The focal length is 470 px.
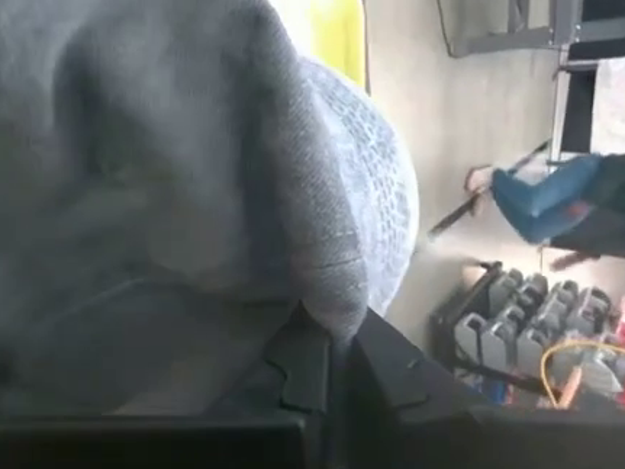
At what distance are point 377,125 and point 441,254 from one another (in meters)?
2.85

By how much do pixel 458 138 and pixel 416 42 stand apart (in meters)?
0.74

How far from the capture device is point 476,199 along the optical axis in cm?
310.3

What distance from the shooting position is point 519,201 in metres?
2.88

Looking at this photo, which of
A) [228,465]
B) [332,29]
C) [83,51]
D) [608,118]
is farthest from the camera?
[608,118]

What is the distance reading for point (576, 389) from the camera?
242.9 cm

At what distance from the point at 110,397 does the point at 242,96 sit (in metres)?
0.07

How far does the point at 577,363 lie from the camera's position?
2493 millimetres

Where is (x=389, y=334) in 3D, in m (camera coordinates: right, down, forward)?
(0.014, 0.018, 0.086)

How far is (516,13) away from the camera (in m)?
2.44

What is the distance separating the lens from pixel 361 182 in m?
0.11

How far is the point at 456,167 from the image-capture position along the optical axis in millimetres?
2767

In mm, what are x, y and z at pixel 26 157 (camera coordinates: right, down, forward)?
(-57, -15, 90)

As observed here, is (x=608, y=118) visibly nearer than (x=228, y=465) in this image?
No

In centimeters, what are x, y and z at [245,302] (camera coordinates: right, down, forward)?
(-1.5, 1.5, 10.1)

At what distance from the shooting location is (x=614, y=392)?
2422 millimetres

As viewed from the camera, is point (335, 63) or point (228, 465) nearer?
point (228, 465)

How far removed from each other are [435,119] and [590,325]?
4.823 feet

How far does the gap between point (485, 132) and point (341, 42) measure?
3068mm

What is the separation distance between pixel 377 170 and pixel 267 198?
0.125 feet

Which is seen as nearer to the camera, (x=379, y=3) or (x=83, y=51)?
(x=83, y=51)

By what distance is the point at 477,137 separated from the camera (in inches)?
115.90

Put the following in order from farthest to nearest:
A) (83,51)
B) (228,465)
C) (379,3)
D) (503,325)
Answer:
(503,325) > (379,3) > (83,51) > (228,465)
